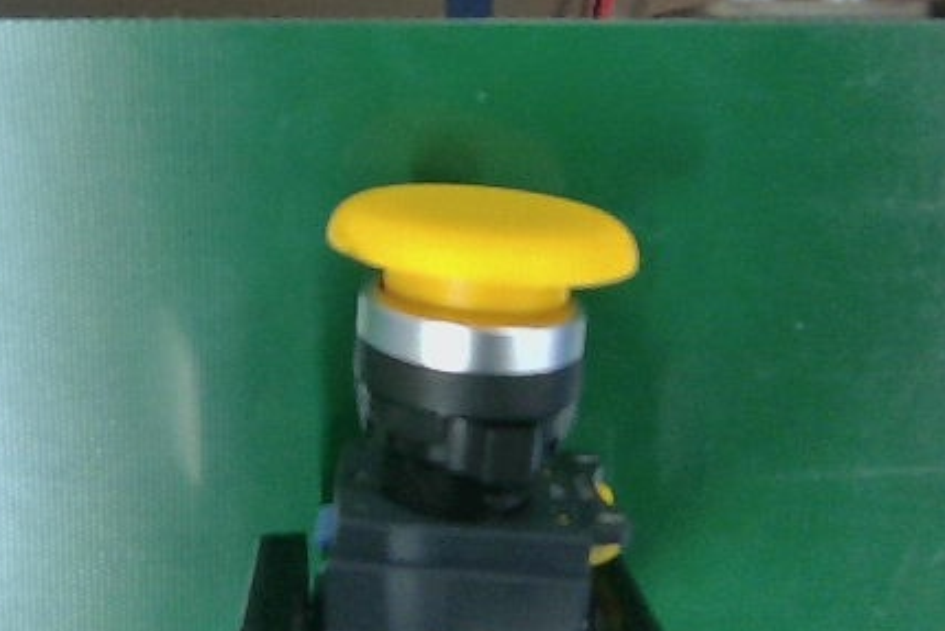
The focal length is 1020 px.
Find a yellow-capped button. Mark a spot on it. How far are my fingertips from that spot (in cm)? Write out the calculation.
Where the fingertips would meet: at (433, 594), depth ≈ 16.0 cm
Yellow-capped button: at (477, 253), depth ≈ 13.1 cm
Forward = object depth - fingertip depth = 13.1 - 16.0 = -2.9 cm
Right of the fingertips ≈ 0.4 cm
Down from the fingertips ≈ -5.4 cm
Straight-line distance = sqrt(forward^2 + right^2 + down^2) = sqrt((-2.9)^2 + 0.4^2 + (-5.4)^2) = 6.1 cm
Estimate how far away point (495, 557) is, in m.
0.132
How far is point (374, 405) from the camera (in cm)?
13.9
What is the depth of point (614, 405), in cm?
16.5
